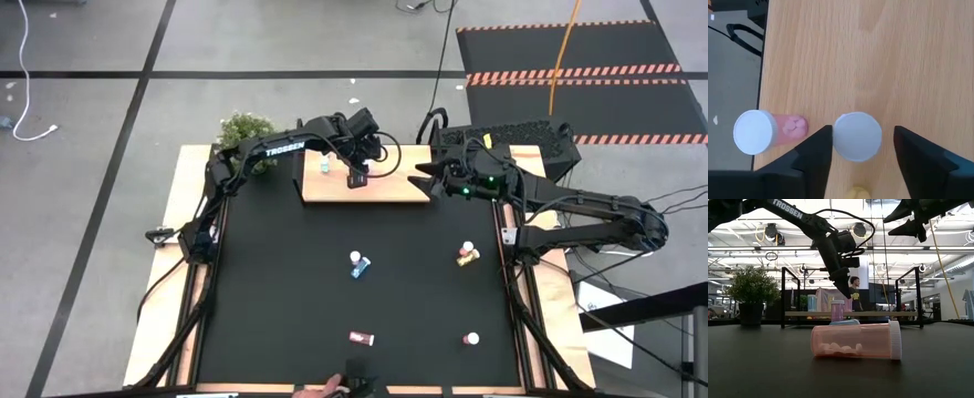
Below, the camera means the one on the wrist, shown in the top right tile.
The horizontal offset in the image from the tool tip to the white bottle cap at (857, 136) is 0.4 cm to the left.
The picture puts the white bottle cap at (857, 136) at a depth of 10.1 cm.
